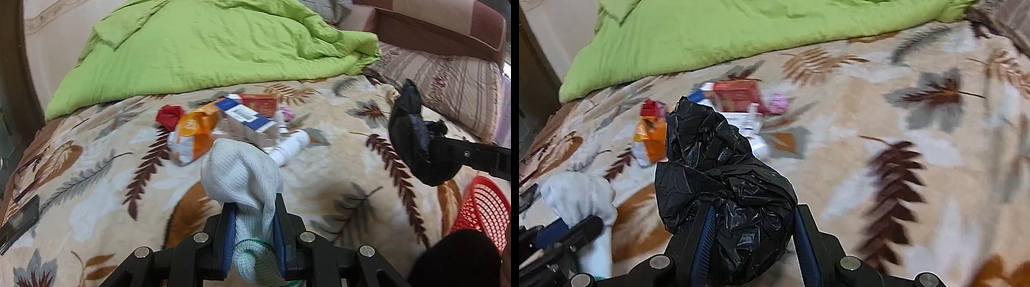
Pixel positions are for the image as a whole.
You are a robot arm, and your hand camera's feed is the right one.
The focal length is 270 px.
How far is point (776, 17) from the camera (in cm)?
57.8
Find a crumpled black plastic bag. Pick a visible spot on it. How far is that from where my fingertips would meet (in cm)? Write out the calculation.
Where the fingertips would meet: at (754, 216), depth: about 12.9 cm
Crumpled black plastic bag: at (721, 181), depth: about 12.8 cm
Forward = object depth - fingertip depth = 12.8 - 12.9 = -0.1 cm
Right of the fingertips: about -1.5 cm
Down from the fingertips: about -1.7 cm
Total distance = sqrt(forward^2 + right^2 + down^2) = sqrt((-0.1)^2 + (-1.5)^2 + (-1.7)^2) = 2.3 cm
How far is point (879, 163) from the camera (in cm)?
25.2
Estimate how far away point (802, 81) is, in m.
0.43
